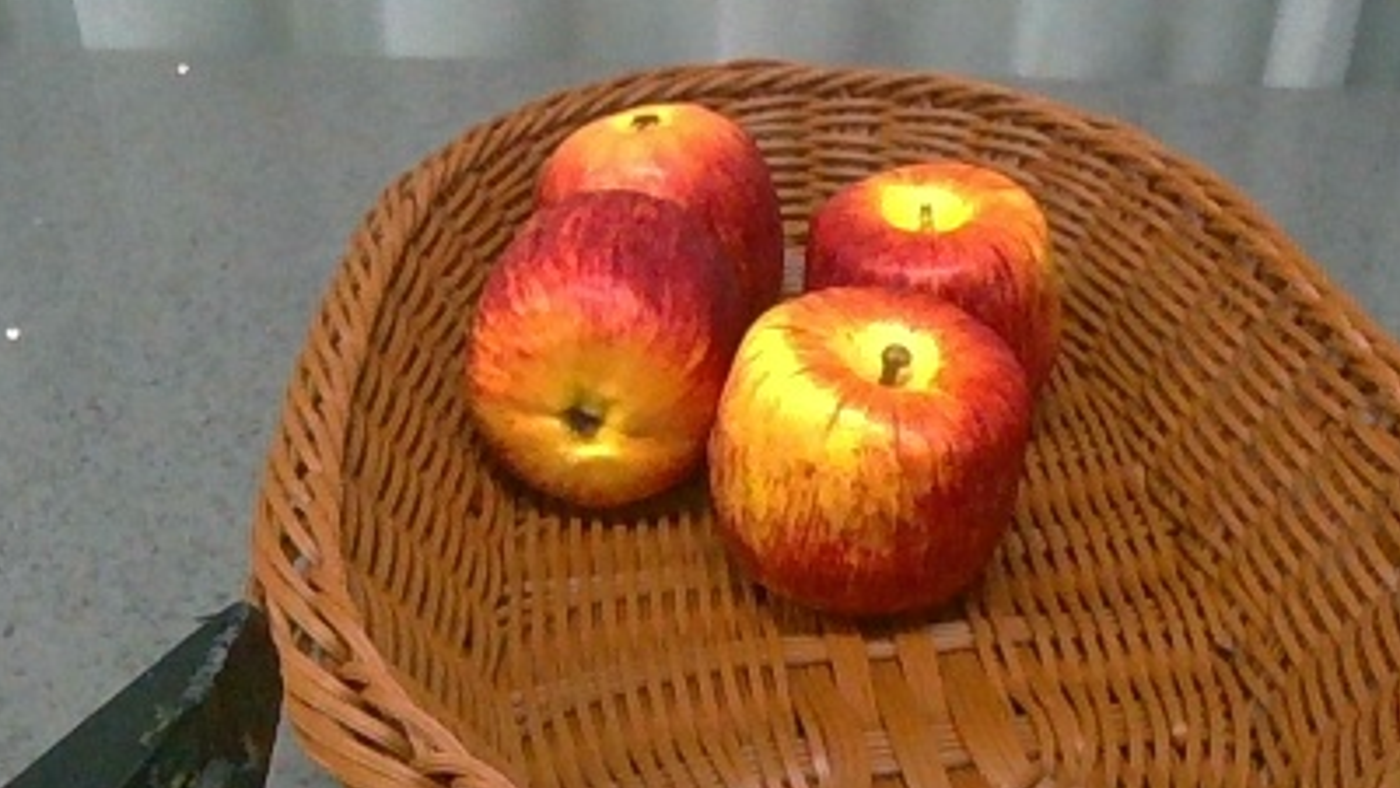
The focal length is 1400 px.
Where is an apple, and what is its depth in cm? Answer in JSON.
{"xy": [873, 418], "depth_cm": 27.9}
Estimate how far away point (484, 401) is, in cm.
32.3
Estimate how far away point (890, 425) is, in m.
0.279
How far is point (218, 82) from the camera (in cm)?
64.4
